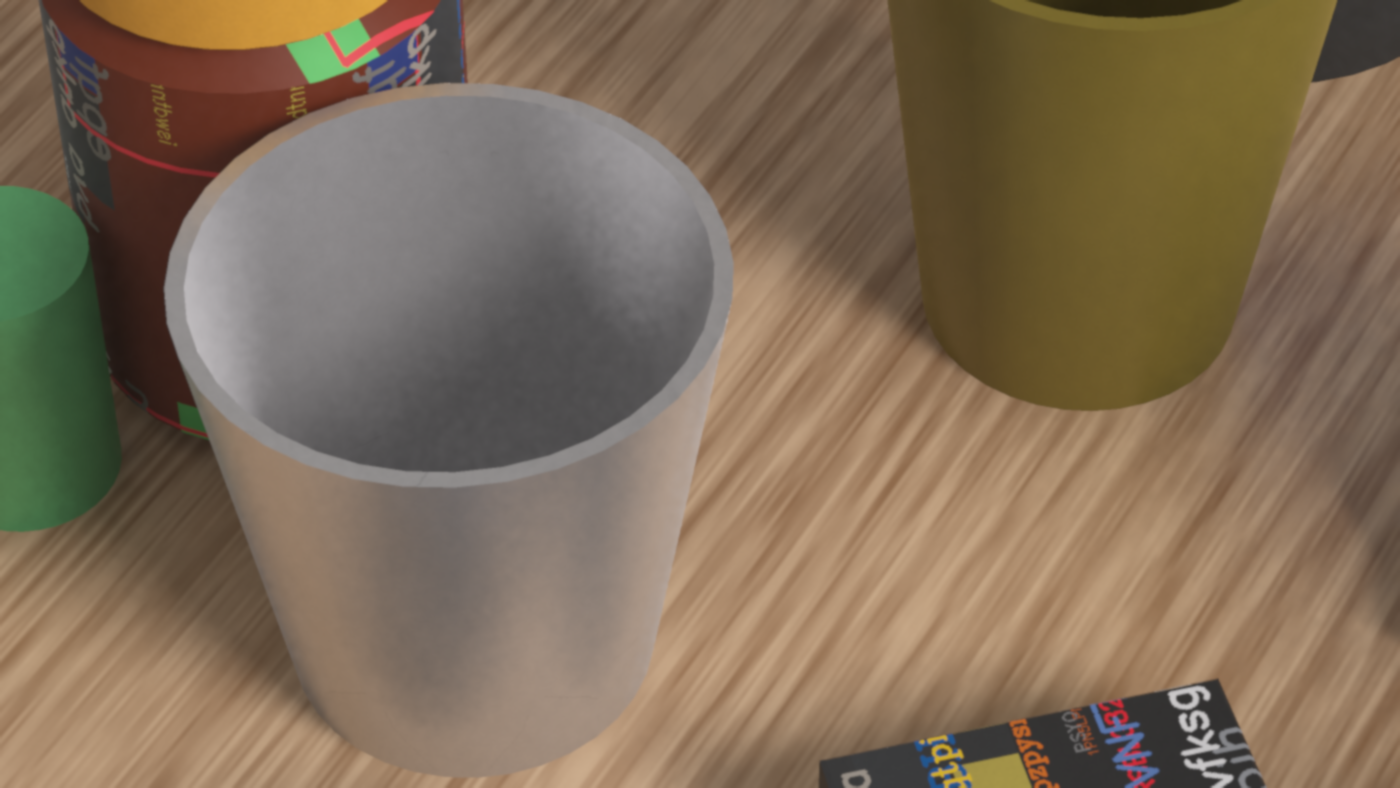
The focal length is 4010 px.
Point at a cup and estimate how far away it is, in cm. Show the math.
Location: (457, 354)
Opposite edges: (377, 93), (612, 721)
Apparent span = sqrt((612 - 377)^2 + (721 - 93)^2) = 671 px
Real span: about 11.1 cm
Depth = focal length * real span / apparent span = 4010 * 11.1 / 671 = 66.3 cm
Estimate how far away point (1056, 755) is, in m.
0.632
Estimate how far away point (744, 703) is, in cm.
67.5
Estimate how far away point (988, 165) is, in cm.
67.5
